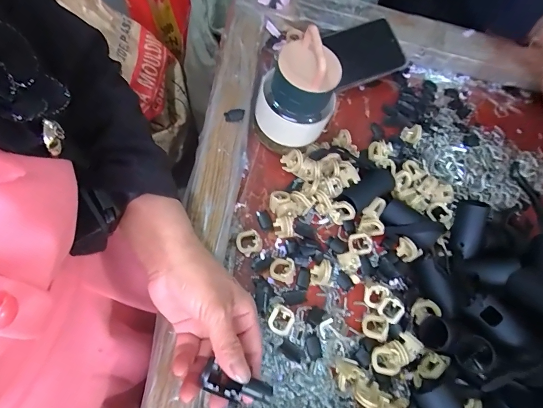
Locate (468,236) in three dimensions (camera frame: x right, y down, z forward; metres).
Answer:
(0.208, 0.034, 0.363)

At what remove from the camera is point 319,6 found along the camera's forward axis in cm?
46.8

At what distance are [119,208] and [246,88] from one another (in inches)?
8.48

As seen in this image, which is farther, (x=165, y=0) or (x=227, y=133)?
(x=165, y=0)

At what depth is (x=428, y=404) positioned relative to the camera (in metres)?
0.277

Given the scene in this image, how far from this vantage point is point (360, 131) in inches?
17.36

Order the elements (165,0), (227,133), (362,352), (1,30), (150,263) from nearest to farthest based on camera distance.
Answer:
(1,30)
(150,263)
(362,352)
(227,133)
(165,0)

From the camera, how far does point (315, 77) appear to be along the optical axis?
30.2 cm

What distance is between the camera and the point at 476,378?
0.296 metres

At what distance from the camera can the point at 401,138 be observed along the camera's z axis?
0.437 m

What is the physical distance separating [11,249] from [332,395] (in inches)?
10.80

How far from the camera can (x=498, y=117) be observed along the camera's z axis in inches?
19.56

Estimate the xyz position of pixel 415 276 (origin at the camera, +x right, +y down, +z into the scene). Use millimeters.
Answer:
(154, 77, 367)

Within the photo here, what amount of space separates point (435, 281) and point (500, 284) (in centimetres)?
6.0

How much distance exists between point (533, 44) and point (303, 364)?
0.495 meters

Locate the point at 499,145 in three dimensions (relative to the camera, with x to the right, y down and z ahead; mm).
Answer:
(304, -78, 460)

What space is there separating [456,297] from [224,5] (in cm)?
65.1

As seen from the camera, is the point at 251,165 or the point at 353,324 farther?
the point at 251,165

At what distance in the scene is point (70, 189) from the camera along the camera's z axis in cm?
21.0

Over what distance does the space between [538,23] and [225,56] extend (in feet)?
1.262

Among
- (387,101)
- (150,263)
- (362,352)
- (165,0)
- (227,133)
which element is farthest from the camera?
(165,0)

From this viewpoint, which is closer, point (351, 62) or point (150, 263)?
point (150, 263)

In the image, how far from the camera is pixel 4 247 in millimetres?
158
